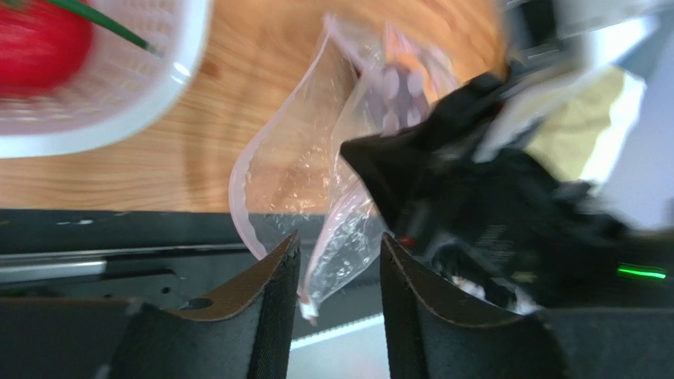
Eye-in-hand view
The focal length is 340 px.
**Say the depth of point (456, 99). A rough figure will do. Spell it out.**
seventeen centimetres

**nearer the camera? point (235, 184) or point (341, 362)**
point (235, 184)

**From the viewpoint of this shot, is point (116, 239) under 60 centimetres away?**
yep

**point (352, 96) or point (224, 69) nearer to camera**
point (224, 69)

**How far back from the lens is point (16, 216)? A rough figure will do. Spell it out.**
twenty-two centimetres

